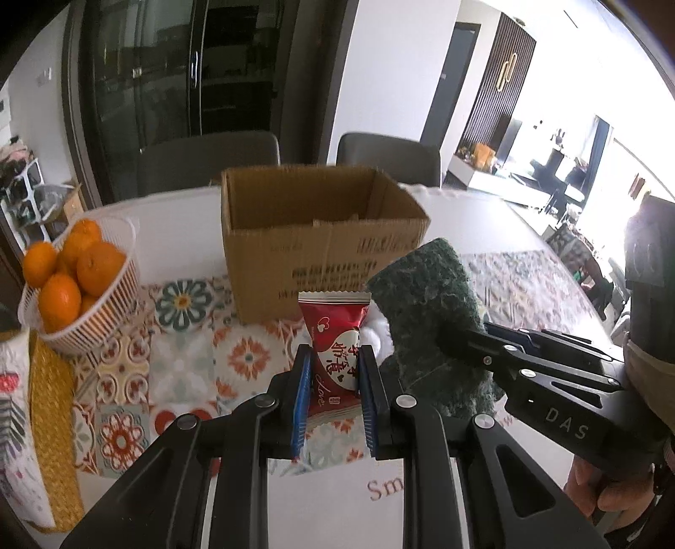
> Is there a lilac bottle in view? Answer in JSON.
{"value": false}
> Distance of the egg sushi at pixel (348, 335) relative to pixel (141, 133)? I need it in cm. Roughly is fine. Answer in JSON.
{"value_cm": null}
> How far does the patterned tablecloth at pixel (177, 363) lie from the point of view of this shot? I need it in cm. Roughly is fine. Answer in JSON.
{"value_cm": 28}
